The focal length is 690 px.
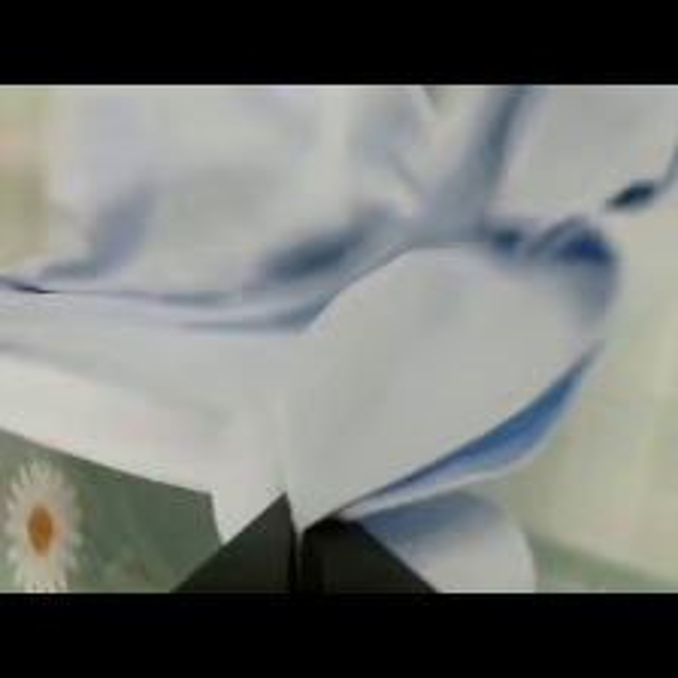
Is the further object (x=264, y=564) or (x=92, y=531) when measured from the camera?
(x=92, y=531)

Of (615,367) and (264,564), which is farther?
(615,367)

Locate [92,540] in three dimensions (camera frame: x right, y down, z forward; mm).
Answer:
(-171, 138, 586)

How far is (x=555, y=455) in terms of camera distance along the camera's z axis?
355 mm

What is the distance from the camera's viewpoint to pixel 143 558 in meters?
0.55

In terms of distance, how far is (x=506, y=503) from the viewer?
0.37 meters

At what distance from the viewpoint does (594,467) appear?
1.129ft

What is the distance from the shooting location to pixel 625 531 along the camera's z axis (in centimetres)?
33.8

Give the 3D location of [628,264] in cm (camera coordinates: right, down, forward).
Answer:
(16.0, -5.4, 33.3)

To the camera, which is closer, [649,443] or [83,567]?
[649,443]

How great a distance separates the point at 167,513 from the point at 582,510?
304 millimetres

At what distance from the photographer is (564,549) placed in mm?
355

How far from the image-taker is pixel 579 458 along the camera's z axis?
348 mm

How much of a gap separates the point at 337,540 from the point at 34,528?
0.54 m

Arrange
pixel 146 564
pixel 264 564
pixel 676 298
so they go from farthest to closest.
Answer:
pixel 146 564 → pixel 676 298 → pixel 264 564

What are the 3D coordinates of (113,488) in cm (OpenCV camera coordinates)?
(-14.8, 9.2, 56.9)

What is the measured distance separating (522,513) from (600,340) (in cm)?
9.8

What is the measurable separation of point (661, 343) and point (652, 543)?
9.5 cm

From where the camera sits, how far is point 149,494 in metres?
0.54

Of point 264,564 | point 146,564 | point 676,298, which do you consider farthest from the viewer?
point 146,564

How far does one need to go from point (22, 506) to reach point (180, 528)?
0.658ft

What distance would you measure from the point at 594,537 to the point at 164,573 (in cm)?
32.1

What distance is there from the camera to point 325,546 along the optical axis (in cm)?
15.7
